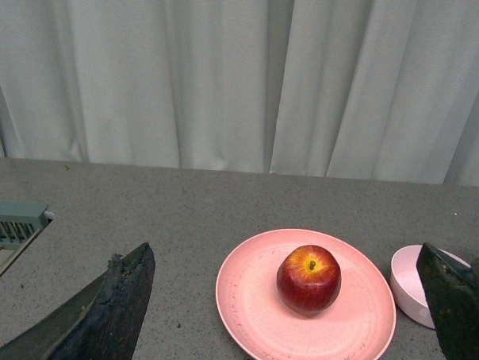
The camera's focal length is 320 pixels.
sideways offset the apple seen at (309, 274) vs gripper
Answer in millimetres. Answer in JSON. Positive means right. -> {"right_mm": 56}
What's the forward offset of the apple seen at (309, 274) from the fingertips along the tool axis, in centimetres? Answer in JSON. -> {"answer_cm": 19.6}
